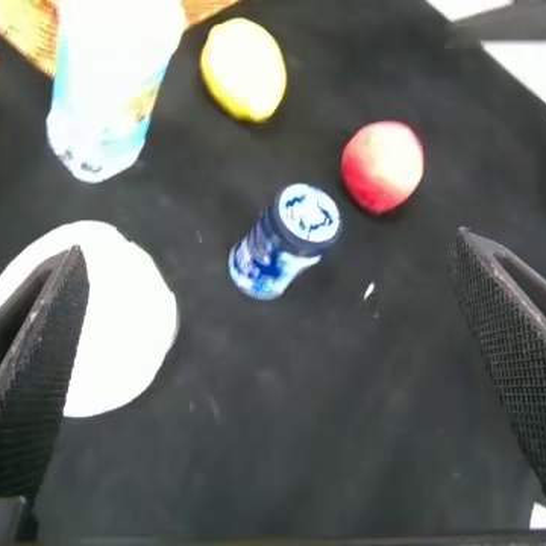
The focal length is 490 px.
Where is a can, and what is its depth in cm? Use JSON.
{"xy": [296, 229], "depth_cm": 29.3}
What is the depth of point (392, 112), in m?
0.524
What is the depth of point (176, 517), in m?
0.268
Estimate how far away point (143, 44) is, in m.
0.260
